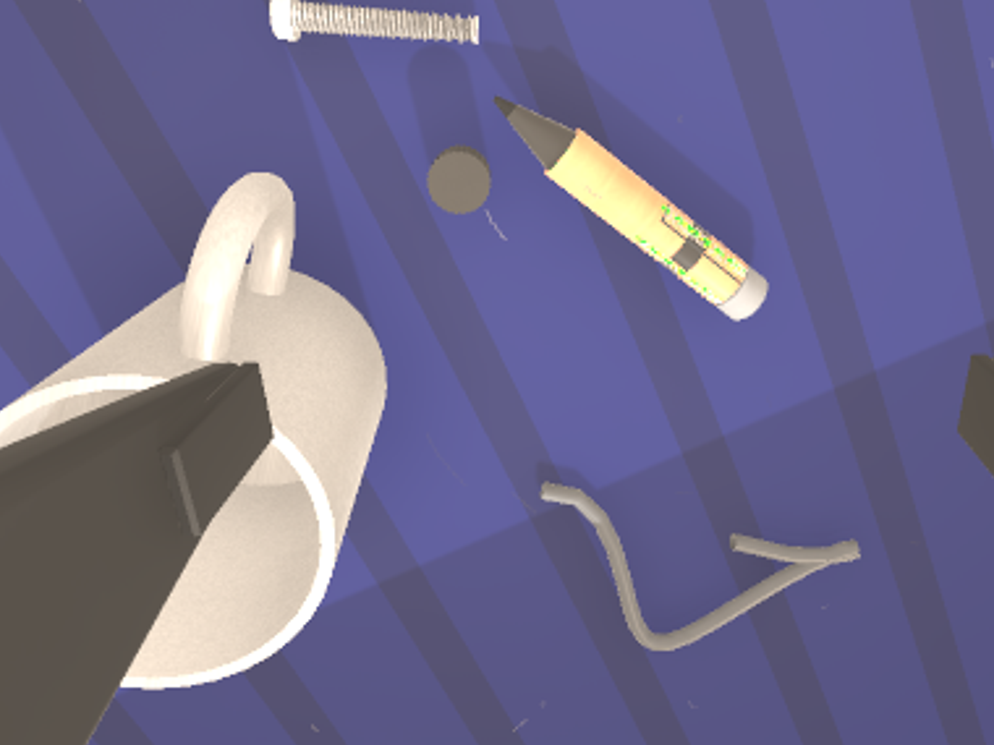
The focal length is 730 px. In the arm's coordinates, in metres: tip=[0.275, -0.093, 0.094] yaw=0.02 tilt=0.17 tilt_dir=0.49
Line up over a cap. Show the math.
Cap: pixel (459, 179)
Where the gripper would land: (539, 197)
Gap right in the image ≈ -0.023 m
Gap up in the image ≈ 0.009 m
Image right, in the arm's axes = (cos(yaw), sin(yaw)) = (cos(0.02), sin(0.02)) = (1.000, 0.020)
Image up, in the arm's axes = (-sin(yaw), cos(yaw)) = (-0.020, 1.000)
Move = gap right × image right + gap up × image up = -0.023 × (1.000, 0.020) + 0.009 × (-0.020, 1.000) = (-0.023, 0.009) m
New position = tip + move = (0.275, -0.093) + (-0.023, 0.009) = (0.252, -0.084) m
Distance to move = √((-0.023)² + 0.009²) = 0.025 m
Lined up before the move (within 0.02 m)? 0.025 ≥ 0.02, so no
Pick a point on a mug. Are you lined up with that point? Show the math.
Mug: pixel (309, 414)
Where the gripper would land: (539, 197)
Gap right in the image ≈ -0.058 m
Gap up in the image ≈ -0.035 m
Image right, in the arm's axes = (cos(yaw), sin(yaw)) = (cos(0.02), sin(0.02)) = (1.000, 0.020)
Image up, in the arm's axes = (-sin(yaw), cos(yaw)) = (-0.020, 1.000)
Move = gap right × image right + gap up × image up = -0.058 × (1.000, 0.020) + (-0.035) × (-0.020, 1.000) = (-0.057, -0.036) m
New position = tip + move = (0.275, -0.093) + (-0.057, -0.036) = (0.218, -0.129) m
Distance to move = √((-0.057)² + (-0.036)²) = 0.067 m
Lined up (within 0.02 m)? 0.067 ≥ 0.02, so no
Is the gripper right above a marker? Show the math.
Marker: pixel (639, 213)
Where the gripper would land: (539, 197)
Gap right in the image ≈ 0.028 m
Gap up in the image ≈ -0.004 m
Image right, in the arm's axes = (cos(yaw), sin(yaw)) = (cos(0.02), sin(0.02)) = (1.000, 0.020)
Image up, in the arm's axes = (-sin(yaw), cos(yaw)) = (-0.020, 1.000)
Move = gap right × image right + gap up × image up = 0.028 × (1.000, 0.020) + (-0.004) × (-0.020, 1.000) = (0.028, -0.003) m
New position = tip + move = (0.275, -0.093) + (0.028, -0.003) = (0.303, -0.096) m
Distance to move = √(0.028² + (-0.003)²) = 0.028 m
Lined up (within 0.02 m)? 0.028 ≥ 0.02, so no
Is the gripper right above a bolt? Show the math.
Bolt: pixel (364, 22)
Where the gripper would land: (539, 197)
Gap right in the image ≈ -0.045 m
Gap up in the image ≈ 0.051 m
Image right, in the arm's axes = (cos(yaw), sin(yaw)) = (cos(0.02), sin(0.02)) = (1.000, 0.020)
Image up, in the arm's axes = (-sin(yaw), cos(yaw)) = (-0.020, 1.000)
Move = gap right × image right + gap up × image up = -0.045 × (1.000, 0.020) + 0.051 × (-0.020, 1.000) = (-0.046, 0.050) m
New position = tip + move = (0.275, -0.093) + (-0.046, 0.050) = (0.229, -0.043) m
Distance to move = √((-0.046)² + 0.050²) = 0.068 m
Lined up (within 0.02 m)? 0.068 ≥ 0.02, so no
